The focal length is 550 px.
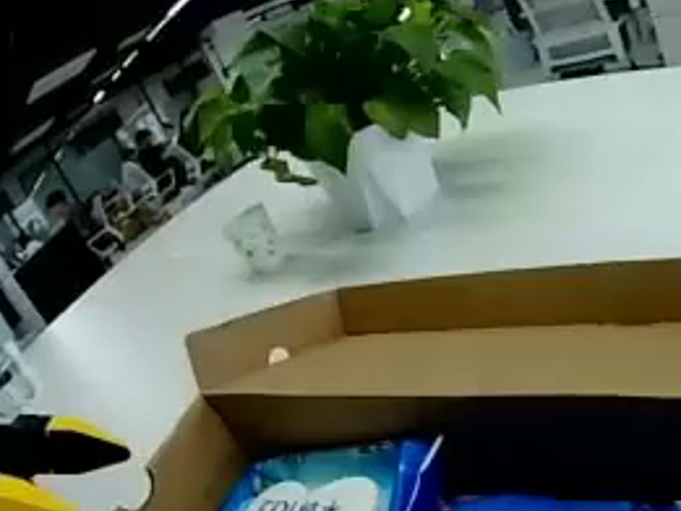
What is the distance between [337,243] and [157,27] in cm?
606.9

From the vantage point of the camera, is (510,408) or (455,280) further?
(455,280)

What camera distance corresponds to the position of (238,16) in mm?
5899

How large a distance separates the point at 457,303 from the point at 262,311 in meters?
0.142

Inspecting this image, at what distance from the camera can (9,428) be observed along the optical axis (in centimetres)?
24.6

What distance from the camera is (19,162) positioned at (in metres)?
5.550

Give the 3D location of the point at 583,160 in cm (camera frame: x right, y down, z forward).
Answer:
(28.2, -12.2, 60.8)

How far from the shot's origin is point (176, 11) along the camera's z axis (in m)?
5.663

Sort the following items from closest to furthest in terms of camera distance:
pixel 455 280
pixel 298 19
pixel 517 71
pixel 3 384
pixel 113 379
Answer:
pixel 455 280 < pixel 298 19 < pixel 113 379 < pixel 3 384 < pixel 517 71

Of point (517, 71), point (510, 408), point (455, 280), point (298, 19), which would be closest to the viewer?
point (510, 408)

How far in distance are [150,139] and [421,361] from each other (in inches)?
241.32

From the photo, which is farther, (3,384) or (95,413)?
(3,384)

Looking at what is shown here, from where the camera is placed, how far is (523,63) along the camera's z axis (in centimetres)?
396.3

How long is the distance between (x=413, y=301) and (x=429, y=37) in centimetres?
30.7

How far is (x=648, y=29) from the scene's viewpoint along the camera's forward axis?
103.85 inches

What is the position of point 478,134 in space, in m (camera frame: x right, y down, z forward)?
(0.224, -0.209, 0.894)

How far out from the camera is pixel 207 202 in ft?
5.285

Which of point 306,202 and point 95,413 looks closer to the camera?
point 95,413

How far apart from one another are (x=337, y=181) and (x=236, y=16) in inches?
236.19

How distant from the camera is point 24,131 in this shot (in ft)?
18.215

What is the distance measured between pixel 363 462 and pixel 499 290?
0.159 metres

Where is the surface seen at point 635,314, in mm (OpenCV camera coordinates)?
(178, 32, 300)

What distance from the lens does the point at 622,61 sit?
2.685 meters
